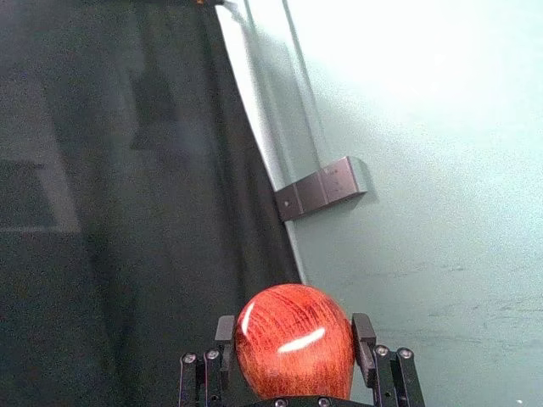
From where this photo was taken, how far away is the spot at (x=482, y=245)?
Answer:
59.2 cm.
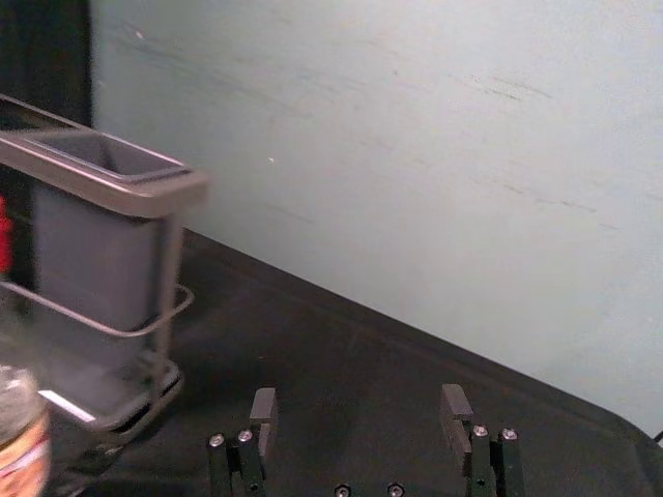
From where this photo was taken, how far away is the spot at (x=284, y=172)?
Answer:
78.0 cm.
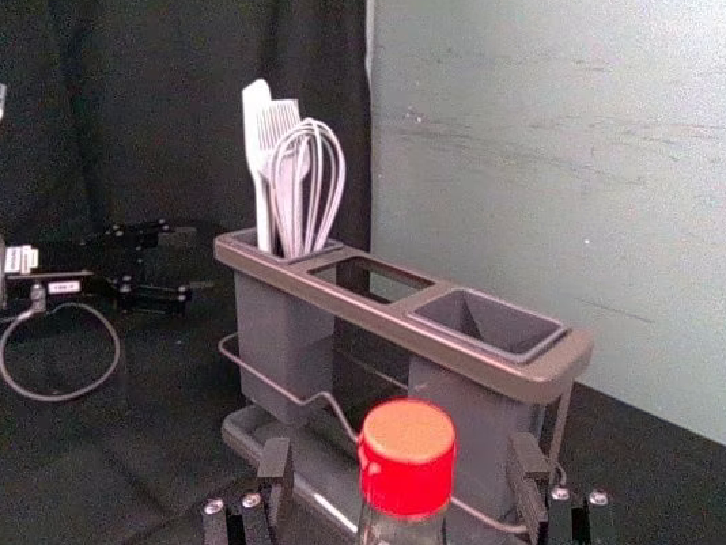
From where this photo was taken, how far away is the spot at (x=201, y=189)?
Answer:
92.9 cm.
